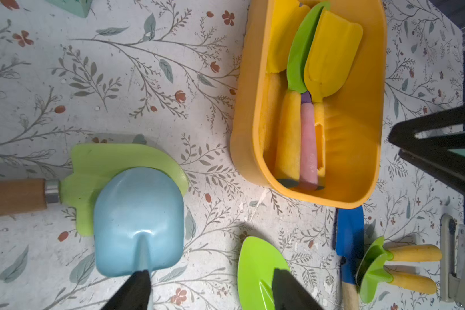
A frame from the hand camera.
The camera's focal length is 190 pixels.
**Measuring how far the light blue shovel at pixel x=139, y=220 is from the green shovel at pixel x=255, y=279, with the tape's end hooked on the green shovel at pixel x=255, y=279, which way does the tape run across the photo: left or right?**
Left

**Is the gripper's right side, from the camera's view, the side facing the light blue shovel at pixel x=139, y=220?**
No

